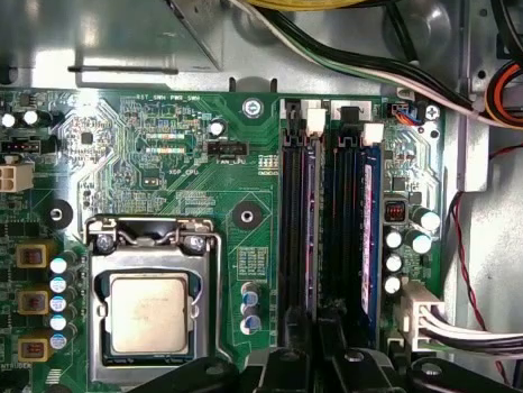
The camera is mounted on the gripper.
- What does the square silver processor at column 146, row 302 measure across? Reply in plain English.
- Roughly 0.030 m.
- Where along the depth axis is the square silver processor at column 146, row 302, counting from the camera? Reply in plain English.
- It's about 0.173 m away.
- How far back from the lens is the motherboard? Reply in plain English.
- The depth is 0.173 m.
